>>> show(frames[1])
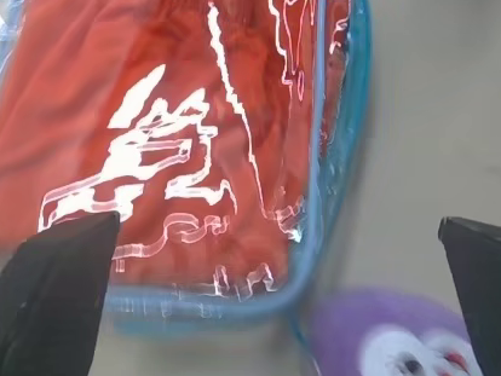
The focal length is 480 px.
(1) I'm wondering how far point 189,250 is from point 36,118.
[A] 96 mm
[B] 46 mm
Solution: A
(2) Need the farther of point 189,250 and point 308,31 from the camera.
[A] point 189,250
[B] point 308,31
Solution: B
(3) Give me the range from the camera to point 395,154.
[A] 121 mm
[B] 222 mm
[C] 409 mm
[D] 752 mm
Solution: B
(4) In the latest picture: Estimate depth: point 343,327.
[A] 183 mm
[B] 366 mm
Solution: A
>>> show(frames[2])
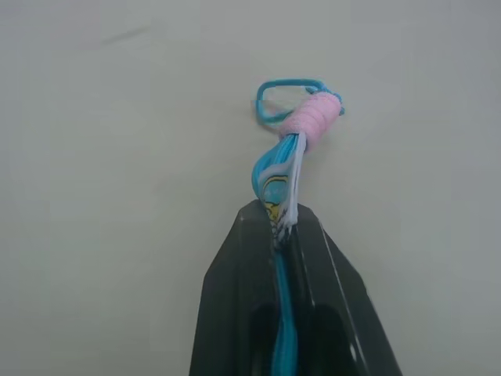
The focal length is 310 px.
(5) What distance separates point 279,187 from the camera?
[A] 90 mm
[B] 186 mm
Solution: A
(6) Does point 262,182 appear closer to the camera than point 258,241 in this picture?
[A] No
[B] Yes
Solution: A
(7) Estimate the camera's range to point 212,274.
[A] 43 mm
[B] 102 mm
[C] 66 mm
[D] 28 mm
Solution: C
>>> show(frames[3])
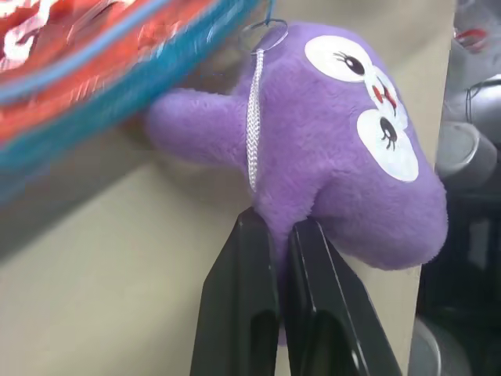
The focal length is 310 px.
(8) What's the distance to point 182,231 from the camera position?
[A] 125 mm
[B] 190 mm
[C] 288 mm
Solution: A
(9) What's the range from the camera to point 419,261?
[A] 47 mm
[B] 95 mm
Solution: B
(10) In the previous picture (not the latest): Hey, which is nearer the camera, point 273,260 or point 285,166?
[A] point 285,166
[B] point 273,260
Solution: B
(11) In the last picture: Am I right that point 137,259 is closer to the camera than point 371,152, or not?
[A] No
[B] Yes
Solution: A
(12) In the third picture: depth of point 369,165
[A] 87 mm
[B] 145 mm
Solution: A
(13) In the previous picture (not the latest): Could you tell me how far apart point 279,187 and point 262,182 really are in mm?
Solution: 7 mm.
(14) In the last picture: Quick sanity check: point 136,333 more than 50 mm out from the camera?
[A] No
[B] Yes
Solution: B
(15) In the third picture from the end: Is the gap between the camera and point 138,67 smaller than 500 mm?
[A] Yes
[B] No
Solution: A
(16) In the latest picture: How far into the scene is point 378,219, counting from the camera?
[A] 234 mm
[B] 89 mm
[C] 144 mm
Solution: B
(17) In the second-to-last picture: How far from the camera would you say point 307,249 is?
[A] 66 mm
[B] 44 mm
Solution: A
